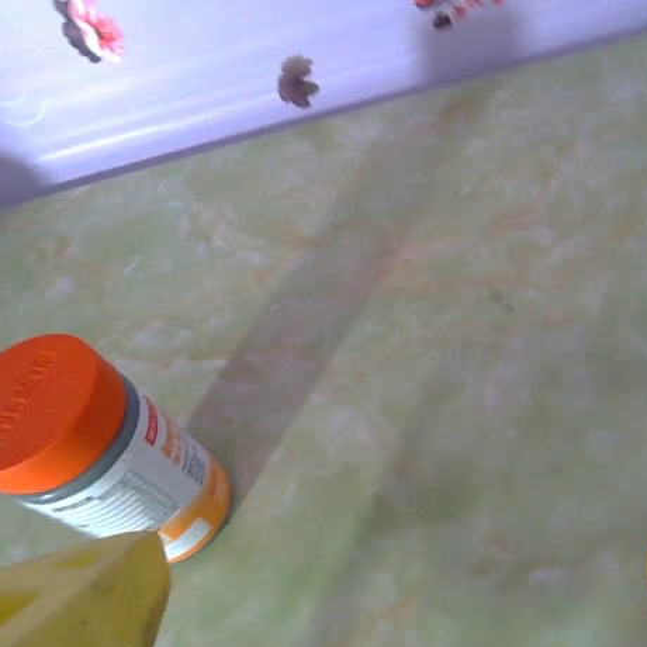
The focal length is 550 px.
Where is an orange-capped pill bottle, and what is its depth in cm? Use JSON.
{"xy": [76, 452], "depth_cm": 16.9}
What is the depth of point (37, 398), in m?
0.17
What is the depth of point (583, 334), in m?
0.28
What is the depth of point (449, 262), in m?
0.32
